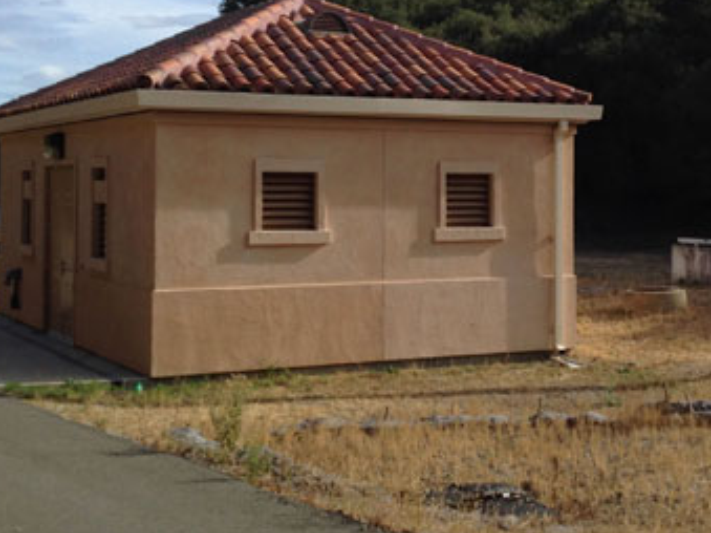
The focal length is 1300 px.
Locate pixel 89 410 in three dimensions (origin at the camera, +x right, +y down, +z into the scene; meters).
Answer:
(-2.39, 1.29, 12.15)

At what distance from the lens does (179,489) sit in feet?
28.0

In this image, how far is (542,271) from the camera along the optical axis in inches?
606

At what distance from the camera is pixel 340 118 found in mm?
14185

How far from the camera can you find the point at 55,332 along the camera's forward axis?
58.4ft

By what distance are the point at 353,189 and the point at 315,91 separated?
1.20 metres

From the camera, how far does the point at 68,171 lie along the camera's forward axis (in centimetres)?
1701

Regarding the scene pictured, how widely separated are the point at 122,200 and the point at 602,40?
119 feet

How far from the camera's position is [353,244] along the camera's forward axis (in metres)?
14.4

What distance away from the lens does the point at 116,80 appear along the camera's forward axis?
1446cm

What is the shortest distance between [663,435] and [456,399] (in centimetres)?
270

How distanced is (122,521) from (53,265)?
10.6 m

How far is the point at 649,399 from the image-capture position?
12.7m

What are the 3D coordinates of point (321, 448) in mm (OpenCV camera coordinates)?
(-247, 1378, 10076)

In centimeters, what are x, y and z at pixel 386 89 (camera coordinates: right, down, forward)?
(34, -195, 1425)

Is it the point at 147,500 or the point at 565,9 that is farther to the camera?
the point at 565,9

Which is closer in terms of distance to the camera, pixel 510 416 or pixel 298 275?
pixel 510 416

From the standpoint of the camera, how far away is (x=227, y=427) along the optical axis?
9.98m

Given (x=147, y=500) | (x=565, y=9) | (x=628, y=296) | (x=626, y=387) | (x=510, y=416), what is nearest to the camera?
(x=147, y=500)

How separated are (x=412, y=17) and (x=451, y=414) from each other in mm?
48845

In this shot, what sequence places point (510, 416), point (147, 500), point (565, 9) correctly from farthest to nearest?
point (565, 9) > point (510, 416) > point (147, 500)

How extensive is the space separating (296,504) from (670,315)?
13.3 metres
